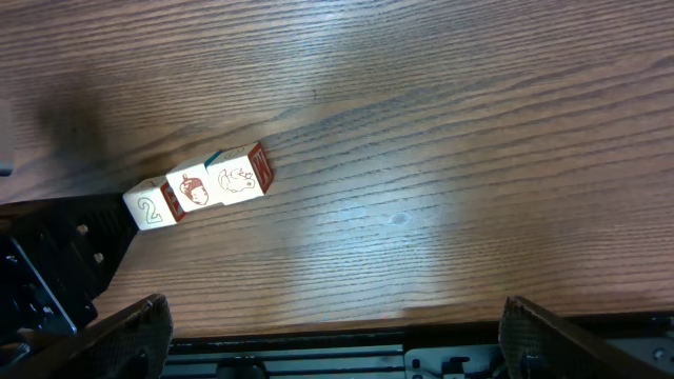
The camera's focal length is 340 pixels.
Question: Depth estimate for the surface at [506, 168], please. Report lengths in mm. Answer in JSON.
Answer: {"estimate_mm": 237}

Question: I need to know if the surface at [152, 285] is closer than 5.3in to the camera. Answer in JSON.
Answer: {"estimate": false}

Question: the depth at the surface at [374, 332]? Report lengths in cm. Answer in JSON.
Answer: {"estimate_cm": 30.9}

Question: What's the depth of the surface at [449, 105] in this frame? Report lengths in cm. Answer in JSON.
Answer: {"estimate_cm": 22.3}

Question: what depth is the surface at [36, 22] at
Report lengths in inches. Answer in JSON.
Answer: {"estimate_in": 8.7}

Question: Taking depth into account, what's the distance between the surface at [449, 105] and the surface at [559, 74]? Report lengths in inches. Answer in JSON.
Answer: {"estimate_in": 2.7}

